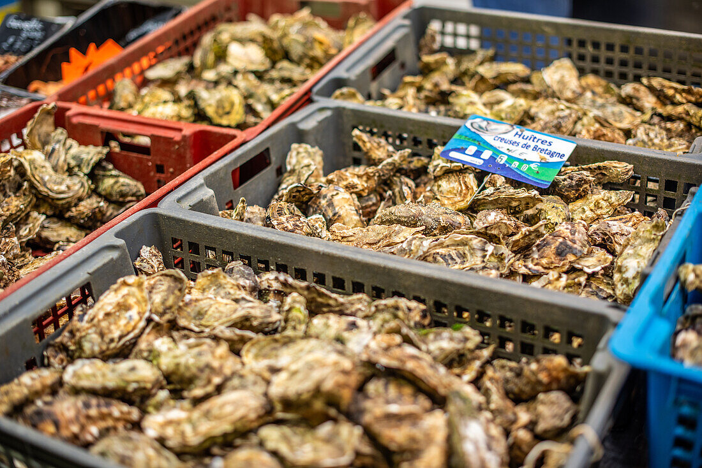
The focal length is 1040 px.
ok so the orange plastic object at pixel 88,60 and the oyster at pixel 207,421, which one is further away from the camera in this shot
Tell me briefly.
The orange plastic object is more distant.
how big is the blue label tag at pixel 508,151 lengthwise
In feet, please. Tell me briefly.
It's 0.4 feet long.
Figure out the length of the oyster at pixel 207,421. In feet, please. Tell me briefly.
It comes to about 0.3 feet.
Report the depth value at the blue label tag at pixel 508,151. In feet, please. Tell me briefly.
The camera is 3.9 feet from the blue label tag at pixel 508,151.
